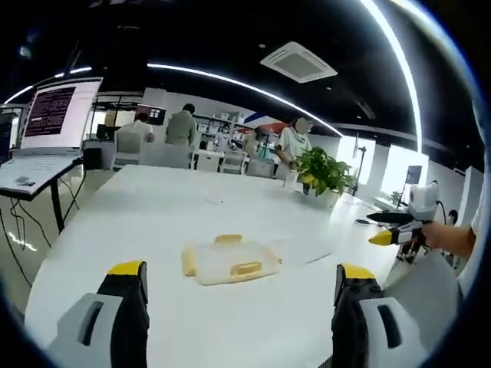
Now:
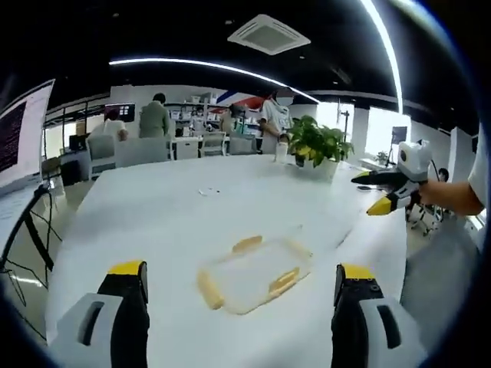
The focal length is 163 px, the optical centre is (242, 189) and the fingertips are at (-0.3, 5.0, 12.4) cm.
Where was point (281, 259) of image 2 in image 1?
[253, 255]
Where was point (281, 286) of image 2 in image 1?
[244, 273]
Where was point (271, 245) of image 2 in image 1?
[249, 246]
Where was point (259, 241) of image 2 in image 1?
[239, 240]
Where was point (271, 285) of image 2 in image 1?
[233, 268]
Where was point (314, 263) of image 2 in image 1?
[281, 268]
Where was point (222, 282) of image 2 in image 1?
[199, 260]
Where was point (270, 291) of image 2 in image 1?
[232, 273]
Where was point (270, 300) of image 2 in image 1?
[232, 281]
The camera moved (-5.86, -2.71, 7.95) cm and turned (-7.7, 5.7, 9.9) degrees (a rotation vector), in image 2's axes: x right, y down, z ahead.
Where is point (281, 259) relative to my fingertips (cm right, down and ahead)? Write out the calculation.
Same point in image 1: (253, 255)
Lens distortion: small
Without the rotation = (253, 255) rotated by (7.7, -5.7, -9.9) degrees = (246, 229)
Shift in x = 246 - 281 = -35 px
Pixels from centre = 246 - 242 = 4 px
Depth = (focal length * move right - pixels from centre * move ahead) / shift = (163 * (-5.86) - 4 * 7.95) / (-35) = (-955.18 - 31.8) / (-35) = -986.98 / (-35) = 28.2 cm
Right of the camera ~ 7.4 cm
Down from the camera ~ 13.2 cm
Offset = (right, down, depth) - fingertips = (7.4, 13.2, 28.2) - (-0.3, 5.0, 12.4) = (7.7, 8.2, 15.8) cm
Would the fingertips close on that exact spot? no
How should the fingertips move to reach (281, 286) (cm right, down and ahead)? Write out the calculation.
Same point in image 1: (244, 273)
Lens distortion: too large to triangulate
Estimated depth ~ 19.7 cm
Right of the camera ~ 5.6 cm
Down from the camera ~ 13.7 cm
Offset = (right, down, depth) - fingertips = (5.6, 13.7, 19.7) - (-0.3, 5.0, 12.4) = (5.9, 8.7, 7.3) cm
Would the fingertips close on that exact spot? no
